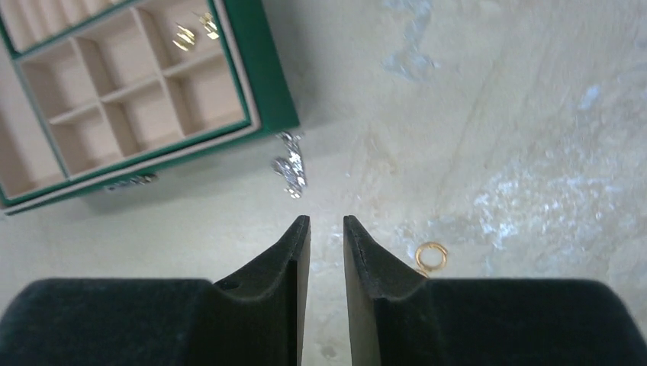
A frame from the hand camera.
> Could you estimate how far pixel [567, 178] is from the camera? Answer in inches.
About 8.4 inches.
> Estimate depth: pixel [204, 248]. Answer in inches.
I'd estimate 11.4 inches.
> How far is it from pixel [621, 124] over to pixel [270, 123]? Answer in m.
Close to 0.214 metres.
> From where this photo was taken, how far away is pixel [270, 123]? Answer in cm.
19.5 centimetres or so.
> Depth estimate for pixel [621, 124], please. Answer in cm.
Roughly 20.0 centimetres from the viewpoint.
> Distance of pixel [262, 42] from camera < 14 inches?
yes
